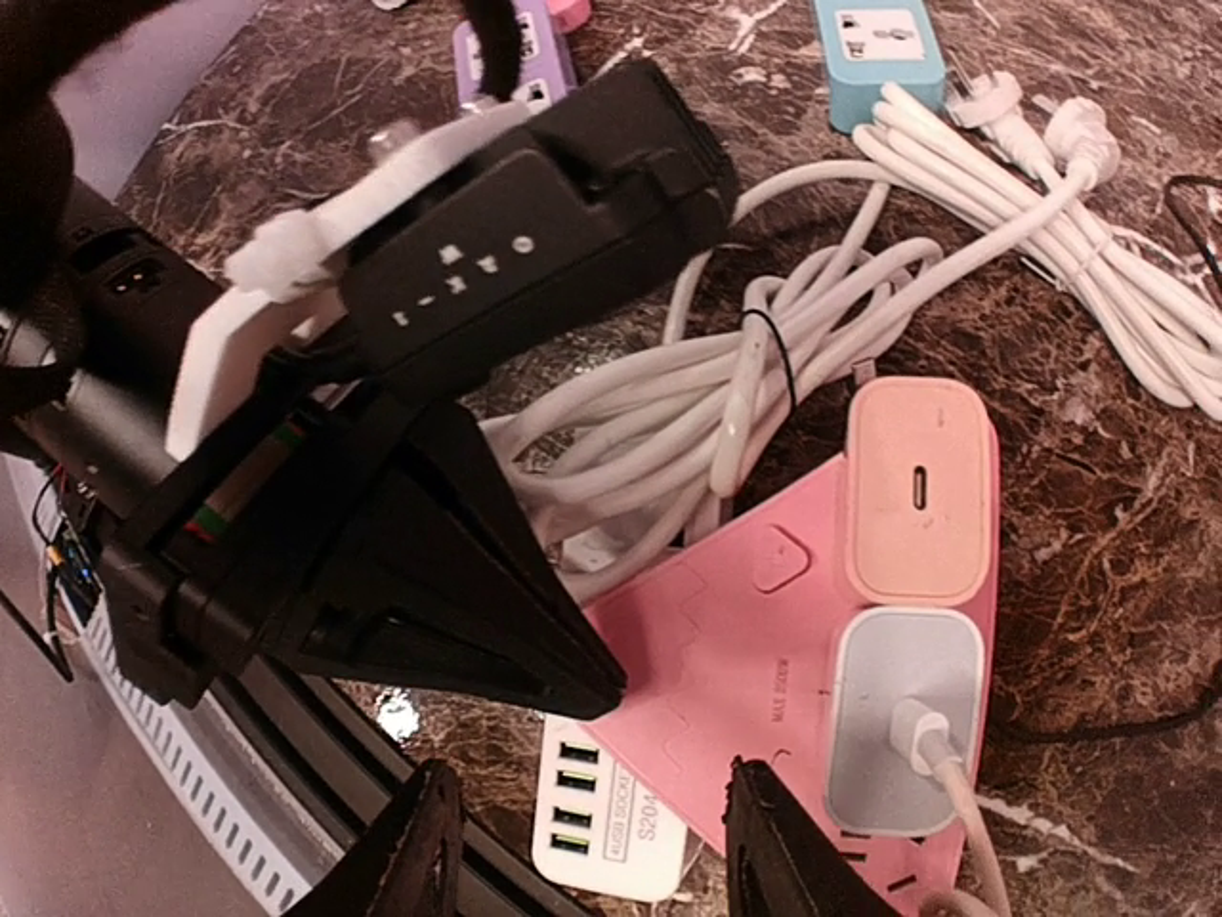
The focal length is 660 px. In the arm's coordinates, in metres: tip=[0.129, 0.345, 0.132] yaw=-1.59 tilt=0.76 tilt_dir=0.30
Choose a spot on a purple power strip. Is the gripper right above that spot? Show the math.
Purple power strip: at (548, 77)
Spot straight below the gripper: (670, 733)
Error right in the picture: about -0.045 m
Error up in the picture: about 0.249 m
Picture right, in the arm's axes = (cos(yaw), sin(yaw)) = (cos(-1.59), sin(-1.59)) = (-0.019, -1.000)
Picture up, in the arm's axes = (-sin(yaw), cos(yaw)) = (1.000, -0.019)
Move = error right * picture right + error up * picture up = -0.045 * (-0.019, -1.000) + 0.249 * (1.000, -0.019) = (0.250, 0.040) m
Goal = tip + move = (0.129, 0.345) + (0.250, 0.040) = (0.379, 0.385) m
Distance to move = sqrt(0.250^2 + 0.040^2) = 0.253 m
Lined up (within 0.02 m)? 0.253 >= 0.02, so no
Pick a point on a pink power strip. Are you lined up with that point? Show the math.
Pink power strip: at (722, 635)
Spot straight below the gripper: (670, 733)
Error right in the picture: about 0.014 m
Error up in the picture: about 0.025 m
Picture right, in the arm's axes = (cos(yaw), sin(yaw)) = (cos(-1.59), sin(-1.59)) = (-0.019, -1.000)
Picture up, in the arm's axes = (-sin(yaw), cos(yaw)) = (1.000, -0.019)
Move = error right * picture right + error up * picture up = 0.014 * (-0.019, -1.000) + 0.025 * (1.000, -0.019) = (0.025, -0.014) m
Goal = tip + move = (0.129, 0.345) + (0.025, -0.014) = (0.154, 0.331) m
Distance to move = sqrt(0.025^2 + (-0.014)^2) = 0.029 m
Lined up (within 0.02 m)? 0.029 >= 0.02, so no
